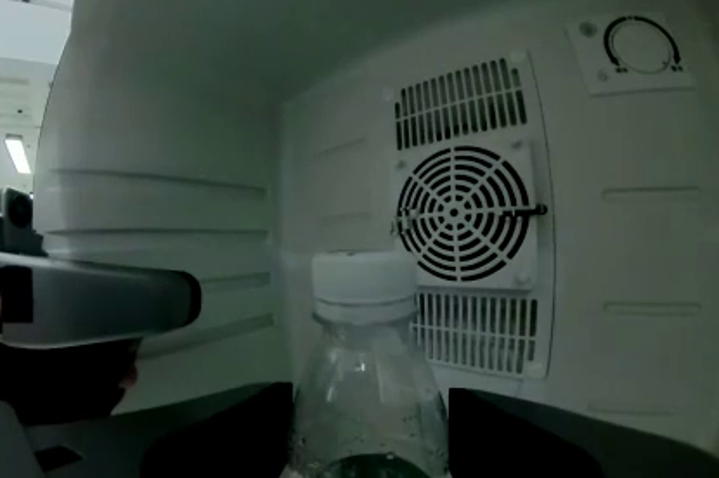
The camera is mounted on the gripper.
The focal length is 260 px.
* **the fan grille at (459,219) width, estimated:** 7 cm
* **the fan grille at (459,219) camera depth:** 14 cm
